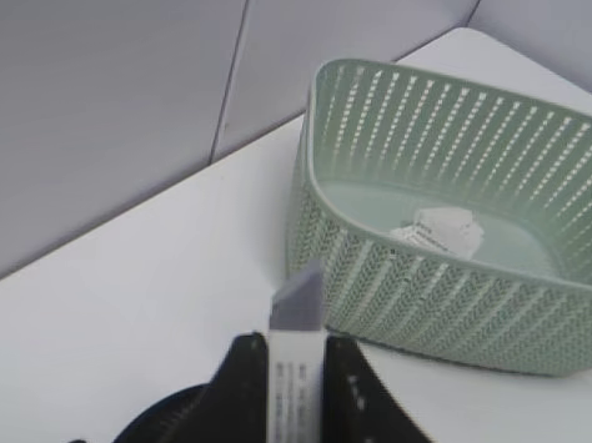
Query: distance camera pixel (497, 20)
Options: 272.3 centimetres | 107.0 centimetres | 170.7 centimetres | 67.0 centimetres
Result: 67.0 centimetres
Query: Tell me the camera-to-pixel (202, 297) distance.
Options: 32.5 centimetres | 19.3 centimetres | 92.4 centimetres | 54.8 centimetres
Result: 32.5 centimetres
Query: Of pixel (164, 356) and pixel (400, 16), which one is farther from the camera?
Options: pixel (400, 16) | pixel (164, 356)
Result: pixel (400, 16)
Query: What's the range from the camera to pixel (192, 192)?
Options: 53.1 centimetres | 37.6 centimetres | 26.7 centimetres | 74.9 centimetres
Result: 37.6 centimetres
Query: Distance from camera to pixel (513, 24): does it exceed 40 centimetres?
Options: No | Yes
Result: Yes
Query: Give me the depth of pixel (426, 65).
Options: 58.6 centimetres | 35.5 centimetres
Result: 58.6 centimetres
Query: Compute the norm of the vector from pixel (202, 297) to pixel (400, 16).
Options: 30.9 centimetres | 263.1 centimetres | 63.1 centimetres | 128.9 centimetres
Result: 30.9 centimetres
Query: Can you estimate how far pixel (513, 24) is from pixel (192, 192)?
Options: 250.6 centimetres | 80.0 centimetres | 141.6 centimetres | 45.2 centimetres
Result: 45.2 centimetres
